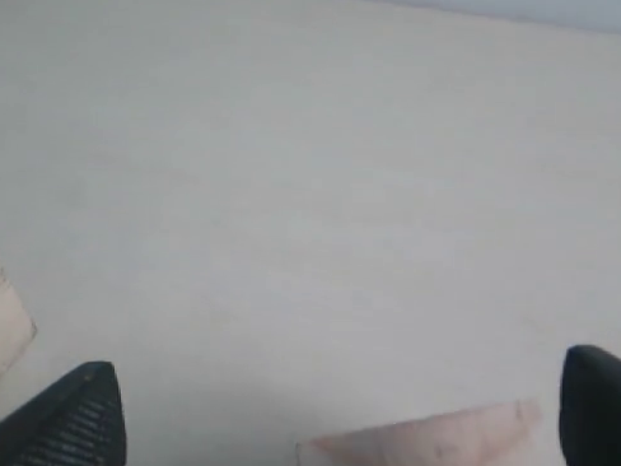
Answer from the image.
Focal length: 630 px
**Depth estimate for the surface at x=350, y=229, please. Reply in plain English.**
Around 28.3 centimetres.

**What is the depth value of the surface at x=64, y=270? Reply in plain English.**
Estimated at 27.1 centimetres.

**distance camera the surface at x=499, y=232
Reply in plain English.**
Its depth is about 27.9 centimetres.

